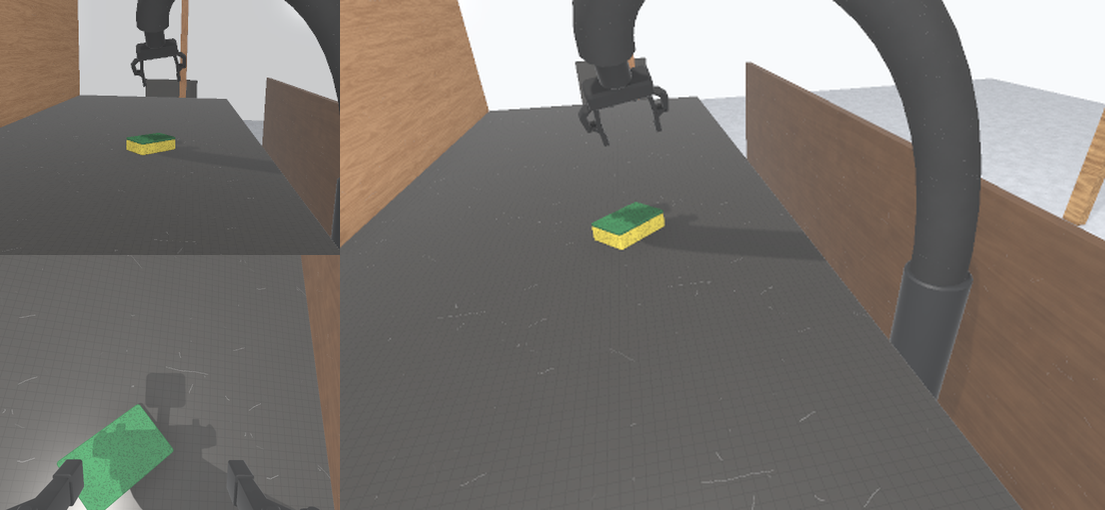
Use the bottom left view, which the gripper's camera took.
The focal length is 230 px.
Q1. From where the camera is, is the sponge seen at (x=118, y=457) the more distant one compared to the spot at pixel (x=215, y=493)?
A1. no

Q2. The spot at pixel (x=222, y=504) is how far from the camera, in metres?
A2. About 0.290 m from the camera.

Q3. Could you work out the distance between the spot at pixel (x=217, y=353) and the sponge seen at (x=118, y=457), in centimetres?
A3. Straight line: 20.9 cm.

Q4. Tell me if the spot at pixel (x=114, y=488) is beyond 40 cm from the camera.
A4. no

